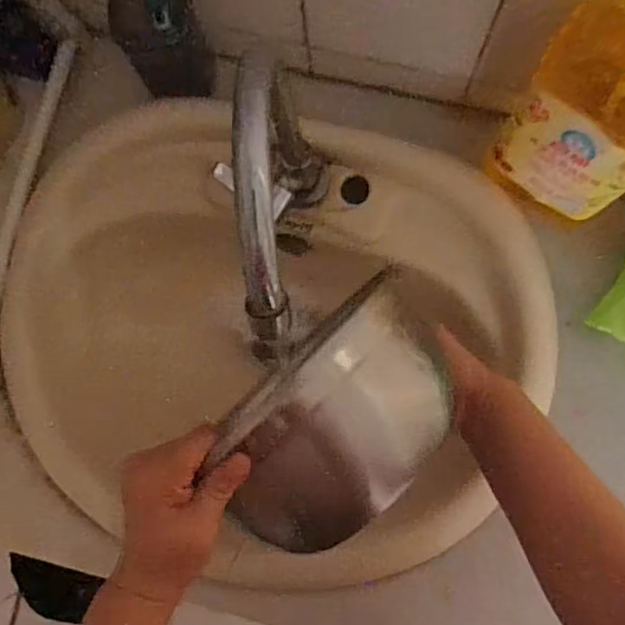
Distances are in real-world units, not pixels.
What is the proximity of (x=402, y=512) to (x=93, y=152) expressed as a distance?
1.458 feet

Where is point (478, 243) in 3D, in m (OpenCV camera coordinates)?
(0.147, -0.059, 0.544)

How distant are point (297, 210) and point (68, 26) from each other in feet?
0.920

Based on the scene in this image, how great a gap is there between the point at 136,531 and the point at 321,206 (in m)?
0.337

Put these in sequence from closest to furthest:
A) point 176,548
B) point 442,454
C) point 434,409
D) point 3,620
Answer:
1. point 176,548
2. point 434,409
3. point 442,454
4. point 3,620

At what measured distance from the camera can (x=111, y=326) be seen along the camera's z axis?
57.7 centimetres

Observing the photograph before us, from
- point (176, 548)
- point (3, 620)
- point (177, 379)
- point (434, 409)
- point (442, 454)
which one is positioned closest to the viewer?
point (176, 548)

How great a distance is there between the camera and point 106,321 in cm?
57.4

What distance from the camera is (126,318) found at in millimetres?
582

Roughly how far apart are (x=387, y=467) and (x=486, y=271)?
23.1cm

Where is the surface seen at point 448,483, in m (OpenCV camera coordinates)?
(0.123, 0.156, 0.533)

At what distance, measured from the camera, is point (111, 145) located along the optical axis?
58.5 centimetres

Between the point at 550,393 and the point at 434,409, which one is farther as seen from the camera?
the point at 550,393

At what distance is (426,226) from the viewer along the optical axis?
0.558m

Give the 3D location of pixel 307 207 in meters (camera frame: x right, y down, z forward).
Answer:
(-0.005, -0.095, 0.567)

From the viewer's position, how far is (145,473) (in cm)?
34.9

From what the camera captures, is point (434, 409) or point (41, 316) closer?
point (434, 409)

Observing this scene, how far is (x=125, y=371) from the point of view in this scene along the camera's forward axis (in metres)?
0.576

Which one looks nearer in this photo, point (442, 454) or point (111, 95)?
point (442, 454)

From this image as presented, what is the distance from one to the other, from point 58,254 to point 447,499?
42.1 cm

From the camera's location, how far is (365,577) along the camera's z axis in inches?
20.89

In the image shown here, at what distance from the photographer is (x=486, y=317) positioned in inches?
21.63

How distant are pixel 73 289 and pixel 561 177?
435mm
